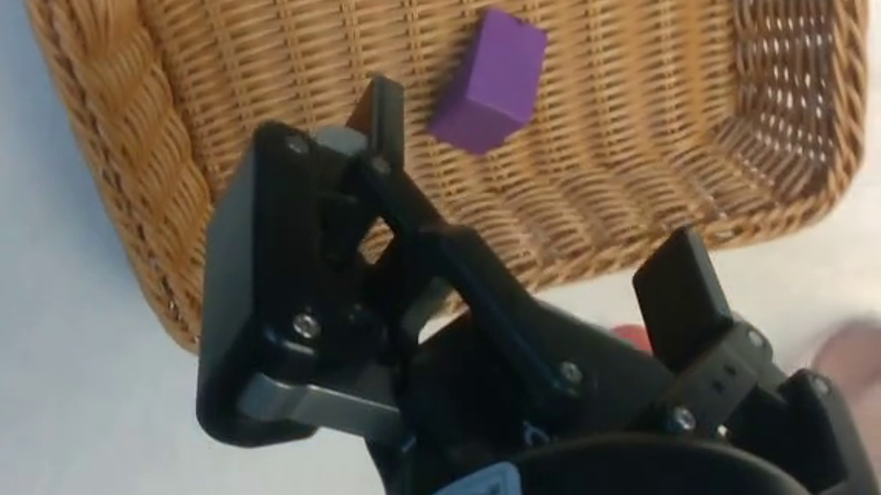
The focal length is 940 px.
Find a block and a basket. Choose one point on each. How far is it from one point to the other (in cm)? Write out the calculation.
Block: pixel (491, 79), depth ≈ 39.1 cm
Basket: pixel (110, 70), depth ≈ 35.5 cm
Gap in the image plane ≈ 14.7 cm
Depth gap = 39.1 - 35.5 = 3.6 cm
Straight-line distance = √(gap in the image plane² + depth gap²) = √(14.7² + 3.6²) = 15.1 cm
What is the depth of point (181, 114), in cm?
40.4
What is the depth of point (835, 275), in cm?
49.2
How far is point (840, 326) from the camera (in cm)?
50.8
